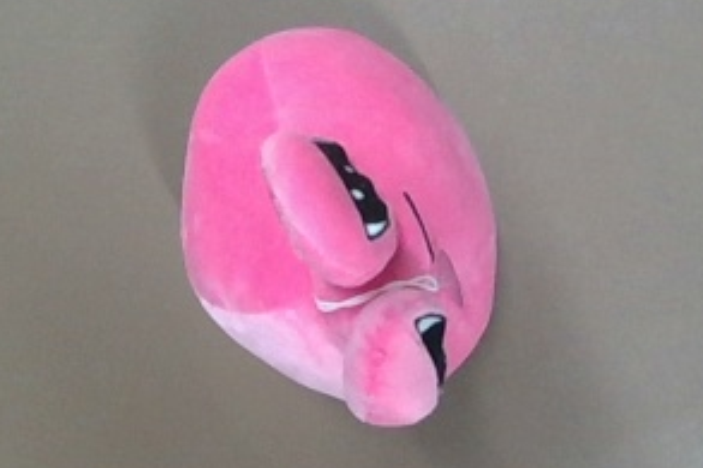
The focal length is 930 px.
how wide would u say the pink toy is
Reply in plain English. The pink toy has a width of 6.5 inches.
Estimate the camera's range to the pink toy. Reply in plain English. By my estimate, the pink toy is 12.8 inches from the camera.
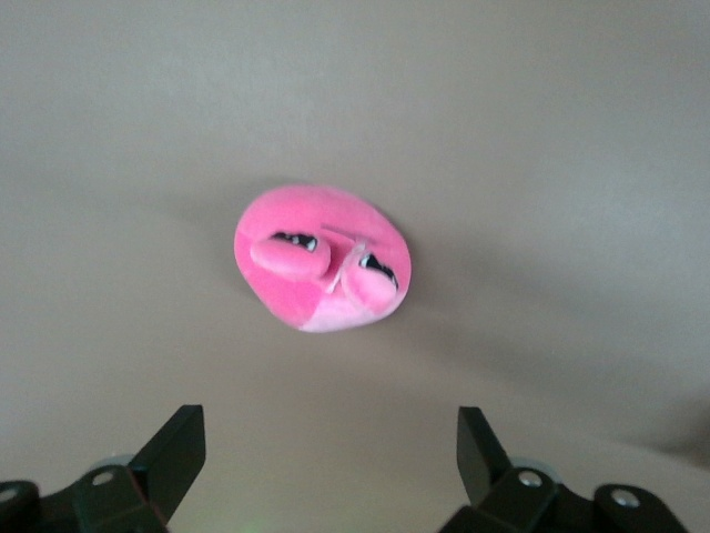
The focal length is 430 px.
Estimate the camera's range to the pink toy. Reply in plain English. By my estimate, the pink toy is 13.0 inches from the camera.
